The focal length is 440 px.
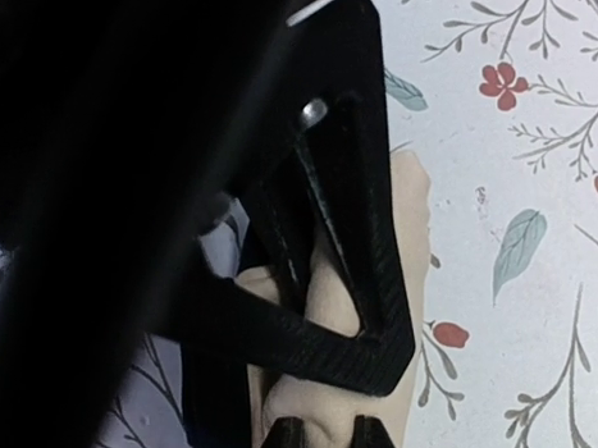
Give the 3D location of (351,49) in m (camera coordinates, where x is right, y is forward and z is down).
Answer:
(0.008, 0.067, -0.029)

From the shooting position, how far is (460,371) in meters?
0.12

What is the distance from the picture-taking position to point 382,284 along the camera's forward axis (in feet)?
0.29

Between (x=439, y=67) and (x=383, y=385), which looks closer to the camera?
(x=383, y=385)

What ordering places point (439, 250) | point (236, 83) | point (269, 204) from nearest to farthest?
point (236, 83)
point (269, 204)
point (439, 250)

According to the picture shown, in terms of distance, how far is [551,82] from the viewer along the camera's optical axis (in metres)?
0.13

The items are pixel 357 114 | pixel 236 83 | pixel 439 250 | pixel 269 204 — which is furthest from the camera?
pixel 439 250

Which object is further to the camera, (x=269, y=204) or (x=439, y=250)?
(x=439, y=250)

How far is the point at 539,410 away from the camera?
0.350 ft

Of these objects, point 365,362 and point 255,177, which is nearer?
point 255,177

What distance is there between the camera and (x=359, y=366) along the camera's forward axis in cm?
8.5

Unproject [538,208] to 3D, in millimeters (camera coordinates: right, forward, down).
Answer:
(74, 121, -5)

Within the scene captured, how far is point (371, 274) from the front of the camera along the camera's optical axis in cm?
8.7

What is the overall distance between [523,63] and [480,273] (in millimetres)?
78

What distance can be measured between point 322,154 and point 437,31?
96mm

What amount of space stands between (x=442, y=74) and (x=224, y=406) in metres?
0.13

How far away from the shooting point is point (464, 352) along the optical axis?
0.12m

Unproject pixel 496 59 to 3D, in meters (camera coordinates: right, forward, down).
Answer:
(0.070, 0.137, -0.059)

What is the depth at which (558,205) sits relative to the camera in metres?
0.12

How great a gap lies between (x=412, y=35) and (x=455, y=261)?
0.08 m

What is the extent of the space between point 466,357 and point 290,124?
3.54 inches

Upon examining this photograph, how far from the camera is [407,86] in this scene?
0.14 meters
